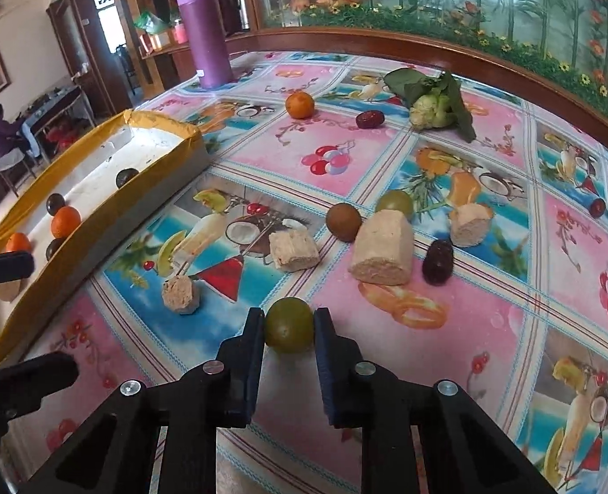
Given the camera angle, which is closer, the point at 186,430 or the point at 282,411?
the point at 186,430

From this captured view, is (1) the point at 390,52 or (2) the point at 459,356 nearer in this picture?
(2) the point at 459,356

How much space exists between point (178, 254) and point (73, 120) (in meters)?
4.509

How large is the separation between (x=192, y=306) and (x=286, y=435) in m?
0.086

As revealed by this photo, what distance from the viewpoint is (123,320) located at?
0.145 meters

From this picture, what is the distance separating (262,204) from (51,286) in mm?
176

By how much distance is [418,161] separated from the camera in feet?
0.718

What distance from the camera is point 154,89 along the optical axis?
5.731 feet

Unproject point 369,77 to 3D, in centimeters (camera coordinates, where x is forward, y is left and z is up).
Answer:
(34.1, -10.1, 24.9)

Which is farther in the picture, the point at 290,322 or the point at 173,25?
the point at 173,25

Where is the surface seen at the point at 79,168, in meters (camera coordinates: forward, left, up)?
(0.252, 0.285, 0.102)

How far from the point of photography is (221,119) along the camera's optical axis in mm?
305

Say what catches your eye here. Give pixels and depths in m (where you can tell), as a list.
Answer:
- tray [79, 237]: 0.146 m
- beige chunk [10, 289]

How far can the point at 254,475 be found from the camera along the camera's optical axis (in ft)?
0.299

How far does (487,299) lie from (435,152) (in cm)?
15.2

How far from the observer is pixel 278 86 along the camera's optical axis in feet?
1.203

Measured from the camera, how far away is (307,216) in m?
0.185

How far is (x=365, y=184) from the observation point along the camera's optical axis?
0.662ft
